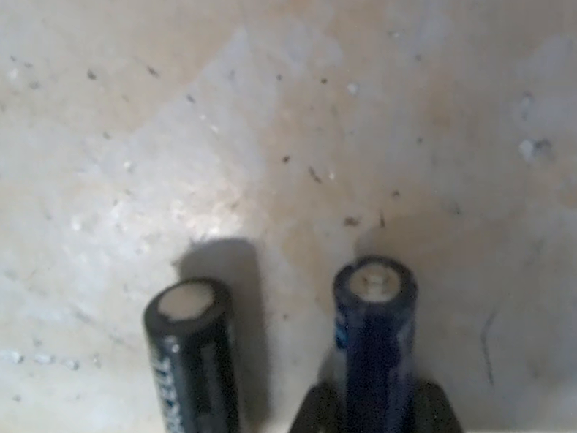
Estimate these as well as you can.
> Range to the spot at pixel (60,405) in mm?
around 111 millimeters
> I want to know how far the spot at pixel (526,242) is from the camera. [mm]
around 80 millimeters
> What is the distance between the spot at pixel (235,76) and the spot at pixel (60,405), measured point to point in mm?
around 75 millimeters
